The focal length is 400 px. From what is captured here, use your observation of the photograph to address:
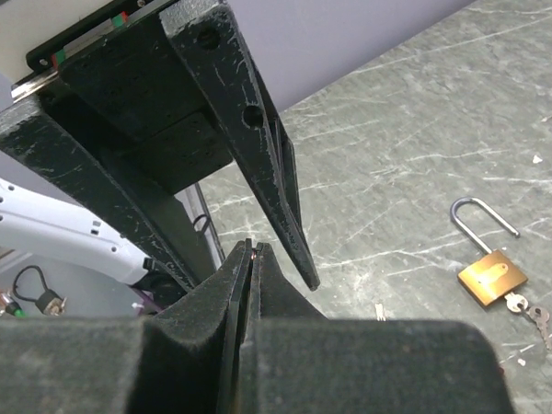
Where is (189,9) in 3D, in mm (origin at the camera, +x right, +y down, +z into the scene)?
(-27, -61, 122)

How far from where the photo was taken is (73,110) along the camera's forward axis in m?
0.141

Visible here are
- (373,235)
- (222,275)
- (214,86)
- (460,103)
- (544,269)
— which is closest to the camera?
(222,275)

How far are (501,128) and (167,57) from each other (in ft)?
1.816

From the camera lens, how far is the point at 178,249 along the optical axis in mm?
167

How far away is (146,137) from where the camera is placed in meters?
0.167

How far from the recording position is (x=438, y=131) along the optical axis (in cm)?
59.3

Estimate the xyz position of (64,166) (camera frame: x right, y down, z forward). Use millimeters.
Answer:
(-74, -14, 138)

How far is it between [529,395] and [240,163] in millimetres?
413

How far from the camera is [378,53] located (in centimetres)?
76.0

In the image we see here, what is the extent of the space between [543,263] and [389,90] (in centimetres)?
35.3

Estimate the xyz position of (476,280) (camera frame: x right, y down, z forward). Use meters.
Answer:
(0.227, 0.083, 0.456)

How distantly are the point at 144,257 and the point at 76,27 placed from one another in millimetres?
344

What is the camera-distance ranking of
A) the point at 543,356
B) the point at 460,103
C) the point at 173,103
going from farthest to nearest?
the point at 460,103 > the point at 543,356 > the point at 173,103

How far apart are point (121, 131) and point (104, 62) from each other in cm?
3.4

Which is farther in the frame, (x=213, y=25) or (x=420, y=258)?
(x=420, y=258)

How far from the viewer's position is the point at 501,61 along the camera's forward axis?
620mm

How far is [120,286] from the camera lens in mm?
635

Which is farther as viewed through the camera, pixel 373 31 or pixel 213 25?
pixel 373 31

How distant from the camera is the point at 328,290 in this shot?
0.524 m

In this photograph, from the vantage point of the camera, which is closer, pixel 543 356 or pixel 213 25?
pixel 213 25

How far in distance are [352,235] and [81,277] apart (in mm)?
462

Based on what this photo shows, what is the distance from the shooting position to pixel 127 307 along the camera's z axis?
610 mm
